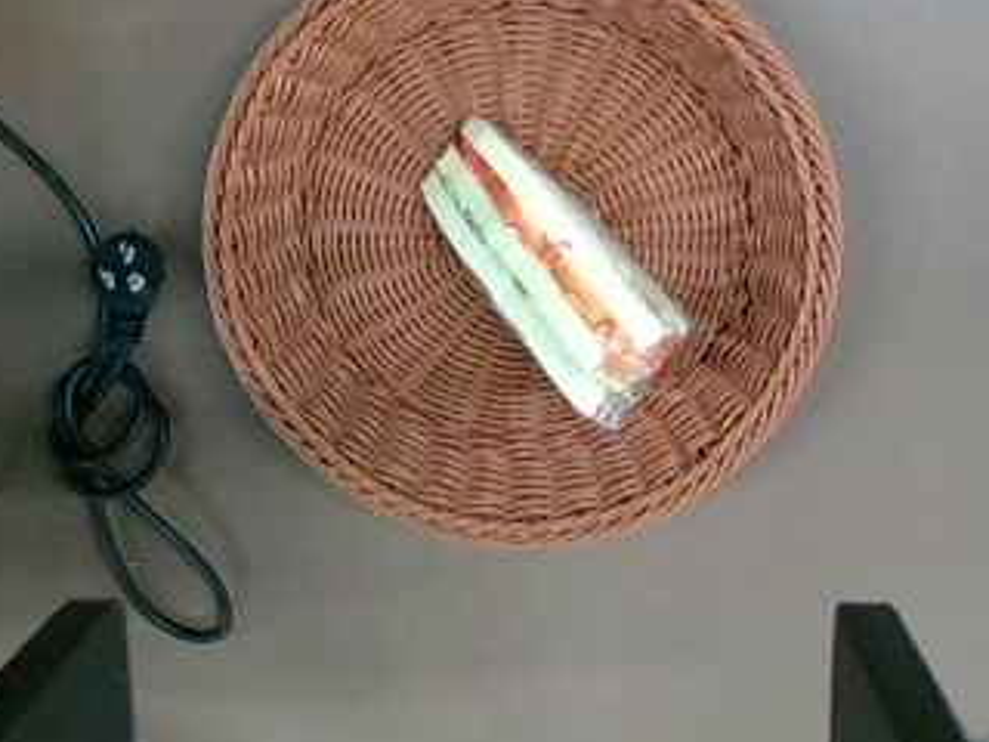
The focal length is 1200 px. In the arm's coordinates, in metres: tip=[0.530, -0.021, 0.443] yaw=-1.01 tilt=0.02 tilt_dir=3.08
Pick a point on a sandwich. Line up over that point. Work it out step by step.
Sandwich: pixel (551, 273)
Spot straight below the gripper: (559, 200)
Gap right in the image ≈ -0.004 m
Gap up in the image ≈ -0.028 m
Image right, in the arm's axes = (cos(yaw), sin(yaw)) = (cos(-1.01), sin(-1.01)) = (0.532, -0.847)
Image up, in the arm's axes = (-sin(yaw), cos(yaw)) = (0.847, 0.532)
Move = gap right × image right + gap up × image up = -0.004 × (0.532, -0.847) + (-0.028) × (0.847, 0.532) = (-0.026, -0.012) m
New position = tip + move = (0.530, -0.021) + (-0.026, -0.012) = (0.504, -0.033) m
Distance to move = √((-0.026)² + (-0.012)²) = 0.029 m
Lined up before moving (within 0.02 m)? 0.029 ≥ 0.02, so no
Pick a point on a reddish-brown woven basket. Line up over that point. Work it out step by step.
Reddish-brown woven basket: pixel (356, 316)
Spot straight below the gripper: (559, 200)
Gap right in the image ≈ -0.104 m
Gap up in the image ≈ -0.068 m
Image right, in the arm's axes = (cos(yaw), sin(yaw)) = (cos(-1.01), sin(-1.01)) = (0.532, -0.847)
Image up, in the arm's axes = (-sin(yaw), cos(yaw)) = (0.847, 0.532)
Move = gap right × image right + gap up × image up = -0.104 × (0.532, -0.847) + (-0.068) × (0.847, 0.532) = (-0.113, 0.052) m
New position = tip + move = (0.530, -0.021) + (-0.113, 0.052) = (0.417, 0.031) m
Distance to move = √((-0.113)² + 0.052²) = 0.124 m
Lined up before moving (within 0.02 m)? 0.124 ≥ 0.02, so no
